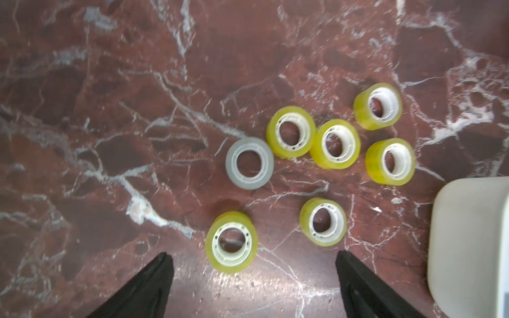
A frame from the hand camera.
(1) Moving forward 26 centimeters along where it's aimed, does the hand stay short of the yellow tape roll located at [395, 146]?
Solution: No.
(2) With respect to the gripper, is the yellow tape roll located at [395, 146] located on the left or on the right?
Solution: The yellow tape roll located at [395, 146]? right.
